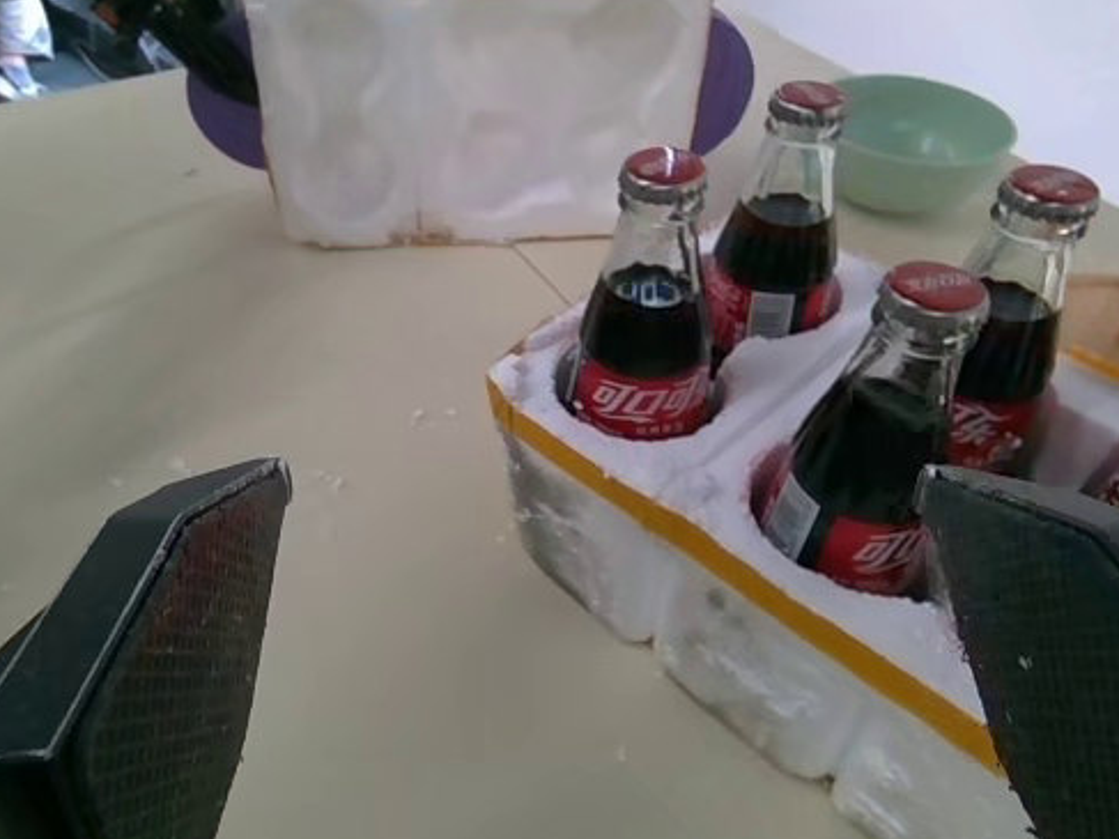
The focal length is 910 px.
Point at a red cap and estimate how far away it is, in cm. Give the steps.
Pixel: (940, 288)
Opposite edges: (890, 287), (982, 287)
Apparent size = 982 - 890 = 92 px
Physical size: about 2.5 cm
Depth = focal length * physical size / apparent size = 910 * 2.5 / 92 = 24.7 cm
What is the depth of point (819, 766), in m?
0.305
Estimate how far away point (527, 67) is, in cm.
50.0
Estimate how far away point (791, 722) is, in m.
0.302
